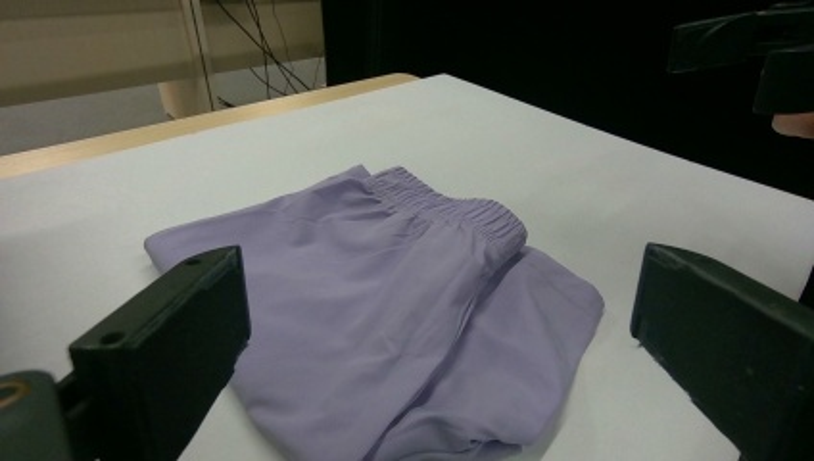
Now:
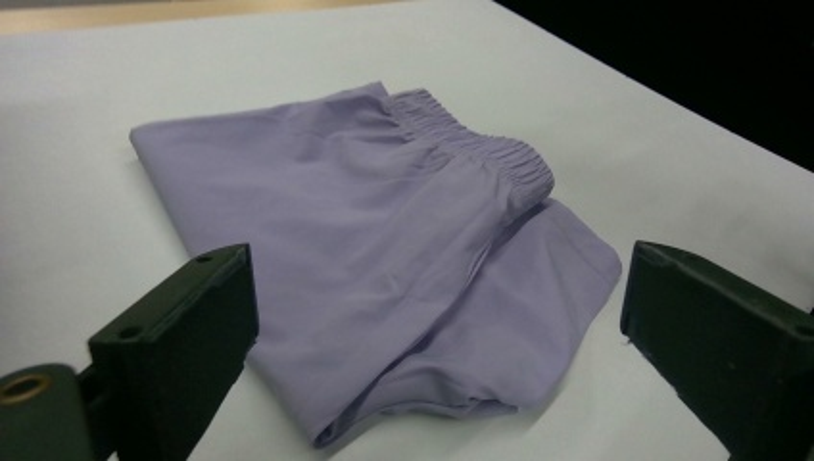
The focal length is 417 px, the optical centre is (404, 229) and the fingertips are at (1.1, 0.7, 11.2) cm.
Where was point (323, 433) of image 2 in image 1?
out of view
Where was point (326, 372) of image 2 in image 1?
[336, 435]
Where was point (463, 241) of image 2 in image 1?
[448, 297]
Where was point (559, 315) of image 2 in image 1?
[548, 353]
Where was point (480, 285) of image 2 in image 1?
[472, 335]
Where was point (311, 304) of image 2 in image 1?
[318, 374]
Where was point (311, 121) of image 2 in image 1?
[303, 209]
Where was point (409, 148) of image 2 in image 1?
[393, 220]
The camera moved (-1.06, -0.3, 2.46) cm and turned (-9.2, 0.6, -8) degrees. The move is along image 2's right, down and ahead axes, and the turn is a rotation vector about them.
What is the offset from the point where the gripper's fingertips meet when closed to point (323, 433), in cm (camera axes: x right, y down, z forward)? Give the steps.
In image 1: out of view, so can't triangulate
Estimated depth ≈ 15.9 cm
Right of the camera = (x - centre x) × depth / focal length = (323 - 404) × 15.9 / 417 = -3.1 cm
Down from the camera = (y - centre y) × depth / focal length = (433 - 229) × 15.9 / 417 = 7.8 cm
From the fingertips = (right, down, depth) - fingertips = (-3.1, 7.8, 15.9) - (1.1, 0.7, 11.2) = (-4.2, 7.1, 4.7) cm
Between the fingers? no
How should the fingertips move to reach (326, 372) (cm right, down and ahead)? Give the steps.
In image 1: (336, 435)
Lens distortion: small
With the camera's turn undone = (336, 435) rotated by (9.2, -0.6, 8) degrees = (314, 347)
Disparity in y = 347 - 372 = -25 px
Pixels from centre = 347 - 229 = 118 px
Depth = (focal length × move down - pixels from centre × move ahead) / disparity = (417 × (-0.3) - 118 × 2.46) / (-25) = (-125.1 - 290.28) / (-25) = -415.38 / (-25) = 16.6 cm
Right of the camera = (x - centre x) × depth / focal length = (326 - 404) × 16.6 / 417 = -3.1 cm
Down from the camera = (y - centre y) × depth / focal length = (372 - 229) × 16.6 / 417 = 5.7 cm
From the fingertips = (right, down, depth) - fingertips = (-3.1, 5.7, 16.6) - (1.1, 0.7, 11.2) = (-4.2, 5.0, 5.4) cm
Between the fingers? no
